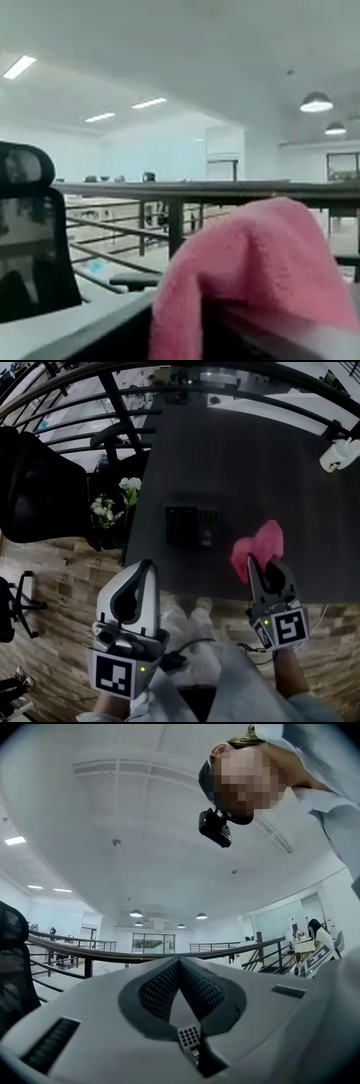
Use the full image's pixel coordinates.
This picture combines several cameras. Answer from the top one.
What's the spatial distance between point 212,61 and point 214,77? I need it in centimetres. Roughly 24.8cm in a straight line.
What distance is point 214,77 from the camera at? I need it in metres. Depth: 3.916m.
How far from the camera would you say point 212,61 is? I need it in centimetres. Somewhere near 382.3cm.
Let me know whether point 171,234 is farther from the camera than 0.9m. yes
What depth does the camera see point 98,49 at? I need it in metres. 2.424m, roughly.
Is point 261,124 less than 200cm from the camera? no
